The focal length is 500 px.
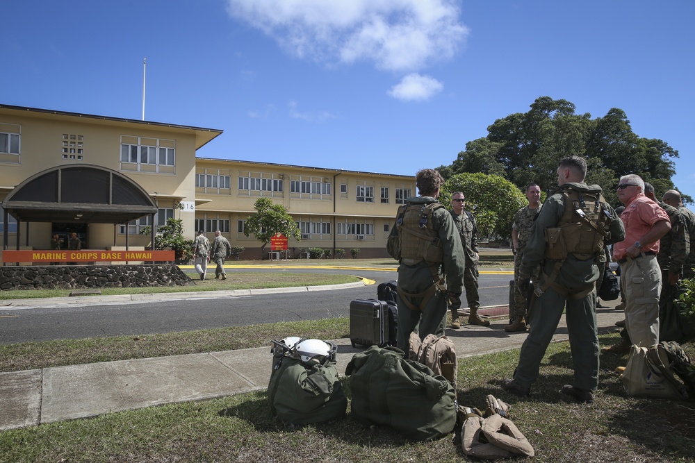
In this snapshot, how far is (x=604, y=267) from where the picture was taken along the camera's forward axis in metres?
4.72

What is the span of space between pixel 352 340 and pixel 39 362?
11.7 feet

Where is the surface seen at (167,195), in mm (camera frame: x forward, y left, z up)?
(28750, 10333, 2071)

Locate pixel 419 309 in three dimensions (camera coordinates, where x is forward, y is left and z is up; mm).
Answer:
(4621, -662, -723)

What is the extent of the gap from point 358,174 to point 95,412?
40.7 m

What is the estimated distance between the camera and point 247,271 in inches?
920

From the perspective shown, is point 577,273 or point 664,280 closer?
point 577,273

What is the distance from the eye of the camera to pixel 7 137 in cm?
2569

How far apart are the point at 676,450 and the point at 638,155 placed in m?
54.6

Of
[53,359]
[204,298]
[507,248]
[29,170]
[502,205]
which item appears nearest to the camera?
[53,359]

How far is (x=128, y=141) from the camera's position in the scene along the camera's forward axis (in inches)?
1125

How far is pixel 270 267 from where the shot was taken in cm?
2662

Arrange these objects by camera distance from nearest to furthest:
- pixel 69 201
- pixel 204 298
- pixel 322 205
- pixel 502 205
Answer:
pixel 204 298, pixel 69 201, pixel 502 205, pixel 322 205

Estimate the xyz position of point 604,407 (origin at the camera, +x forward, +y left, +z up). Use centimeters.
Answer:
(410, -210, -144)

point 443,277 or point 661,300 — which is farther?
point 661,300

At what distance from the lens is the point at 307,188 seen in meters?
43.0

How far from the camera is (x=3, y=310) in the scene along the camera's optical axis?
413 inches

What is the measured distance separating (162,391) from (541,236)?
3638 mm

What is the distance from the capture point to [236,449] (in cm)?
327

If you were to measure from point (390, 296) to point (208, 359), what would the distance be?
2312 mm

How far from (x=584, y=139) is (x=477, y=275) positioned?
4827 centimetres

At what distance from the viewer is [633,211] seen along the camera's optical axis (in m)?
5.04

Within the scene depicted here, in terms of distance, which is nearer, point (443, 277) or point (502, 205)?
point (443, 277)
